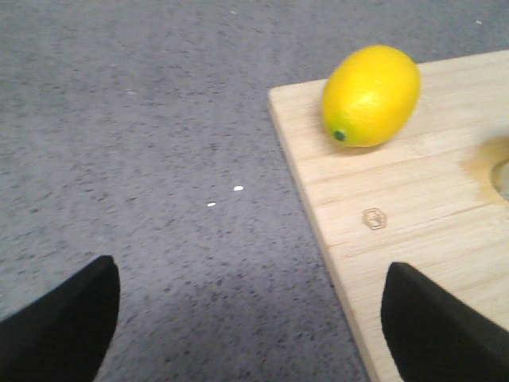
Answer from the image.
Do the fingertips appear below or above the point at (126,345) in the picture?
Above
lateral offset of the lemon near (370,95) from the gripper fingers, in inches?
Right 3.1 inches
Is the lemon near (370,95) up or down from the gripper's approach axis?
Up
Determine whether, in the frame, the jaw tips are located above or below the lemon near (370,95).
Below
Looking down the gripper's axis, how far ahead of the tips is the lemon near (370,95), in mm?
About 165 millimeters
